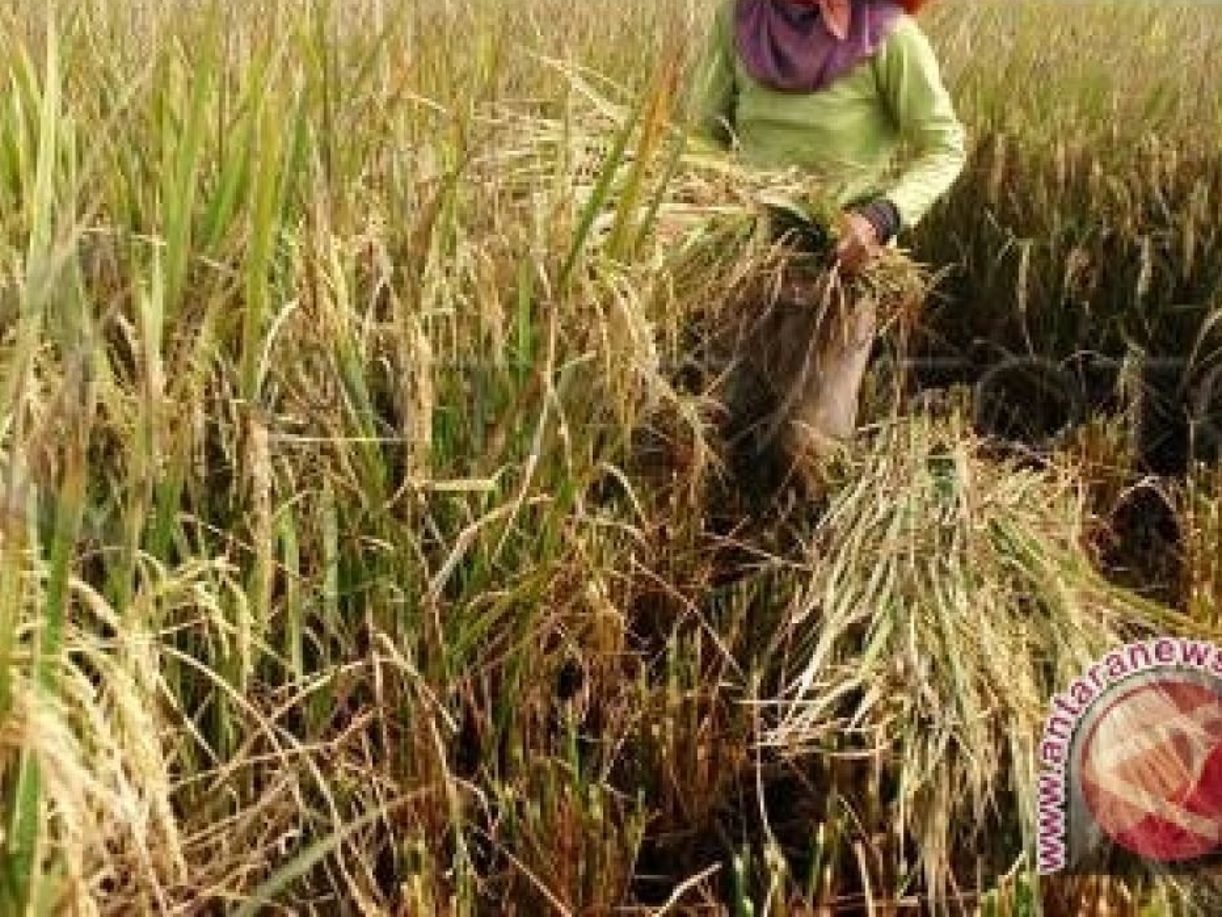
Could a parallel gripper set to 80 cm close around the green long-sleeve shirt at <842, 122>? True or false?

True

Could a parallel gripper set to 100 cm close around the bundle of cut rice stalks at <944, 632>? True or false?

True

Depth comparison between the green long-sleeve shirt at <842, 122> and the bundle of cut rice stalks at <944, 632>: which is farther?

The green long-sleeve shirt

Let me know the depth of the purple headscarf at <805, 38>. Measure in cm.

About 405.1 cm

